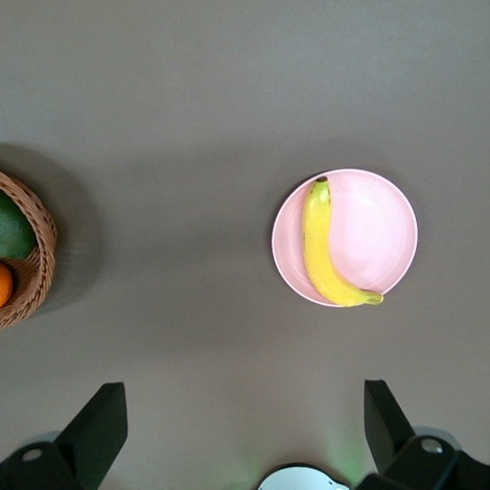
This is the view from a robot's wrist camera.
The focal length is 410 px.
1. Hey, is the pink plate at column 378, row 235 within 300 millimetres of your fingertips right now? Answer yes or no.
no
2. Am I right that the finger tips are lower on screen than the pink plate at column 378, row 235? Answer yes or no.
yes
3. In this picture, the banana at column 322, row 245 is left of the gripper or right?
right
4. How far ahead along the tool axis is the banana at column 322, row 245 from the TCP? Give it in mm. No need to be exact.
385 millimetres
